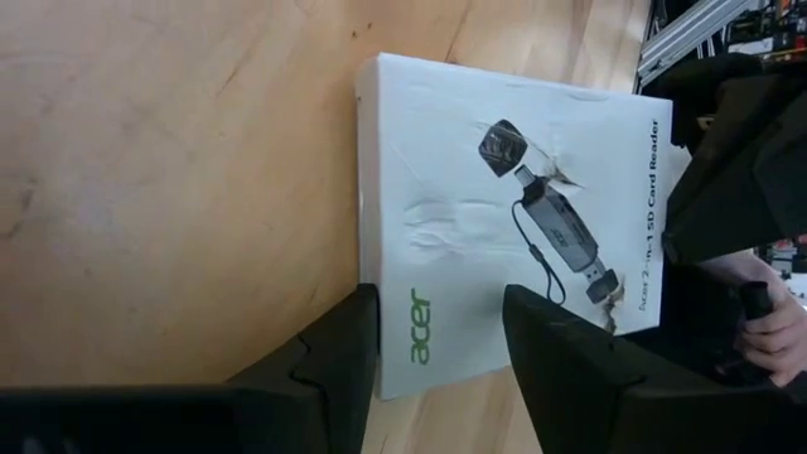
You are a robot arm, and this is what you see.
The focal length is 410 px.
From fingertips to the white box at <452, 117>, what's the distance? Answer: 48 mm
